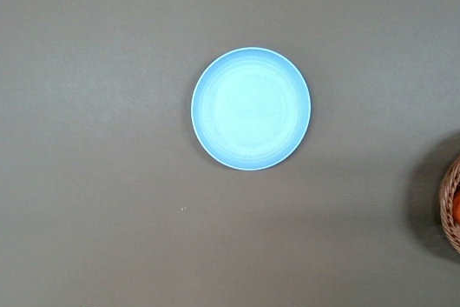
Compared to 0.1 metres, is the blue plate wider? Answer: yes
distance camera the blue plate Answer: 0.572 metres, roughly.
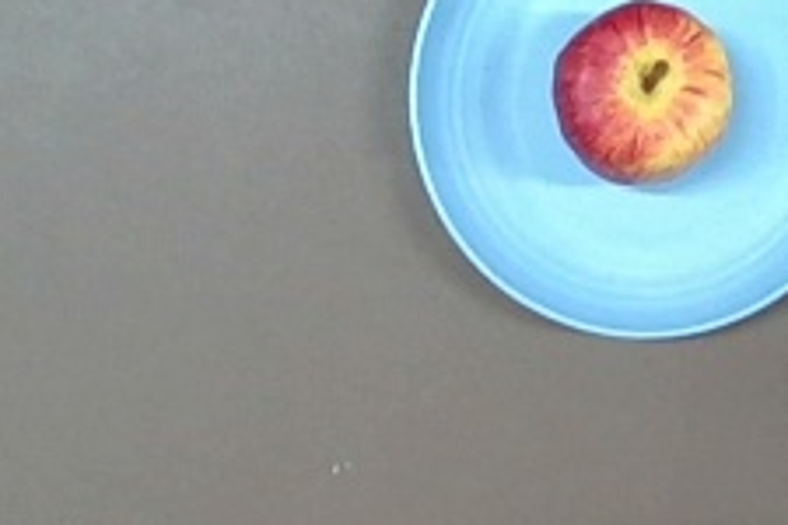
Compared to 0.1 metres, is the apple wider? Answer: no
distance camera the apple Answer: 0.514 metres, roughly.
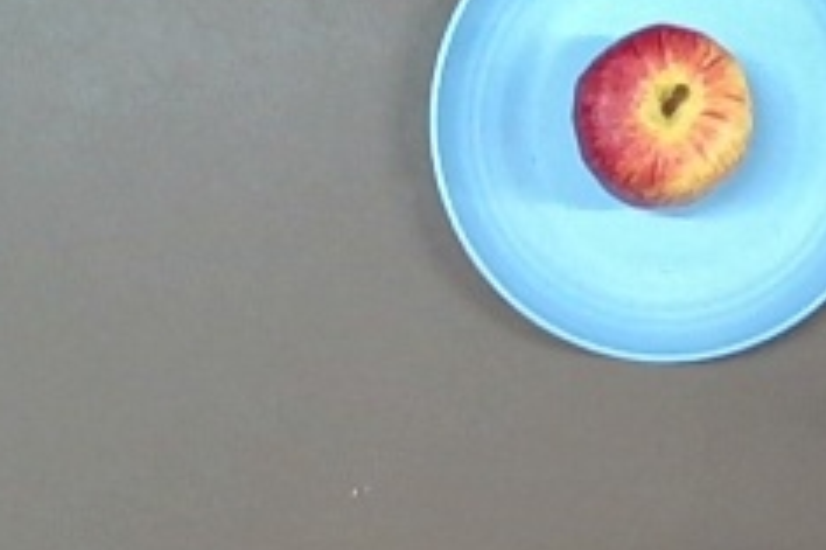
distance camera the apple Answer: 0.515 metres, roughly.
